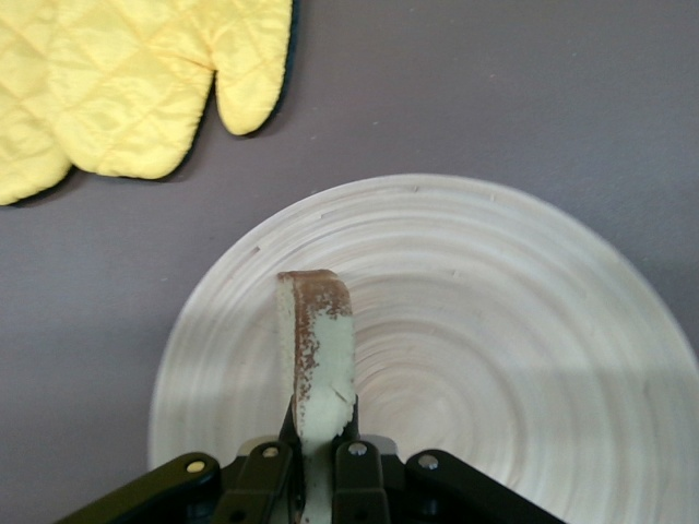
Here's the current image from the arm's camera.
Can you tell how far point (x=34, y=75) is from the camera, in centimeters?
The depth is 29.4 cm.

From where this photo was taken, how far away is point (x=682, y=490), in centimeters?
It's about 24.5 cm away.

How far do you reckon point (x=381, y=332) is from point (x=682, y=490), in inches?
Estimated: 7.7 in.

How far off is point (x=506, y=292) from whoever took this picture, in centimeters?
Estimated at 26.4 cm.

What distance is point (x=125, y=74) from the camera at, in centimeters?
Looks like 28.3 cm.

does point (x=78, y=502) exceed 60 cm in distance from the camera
no

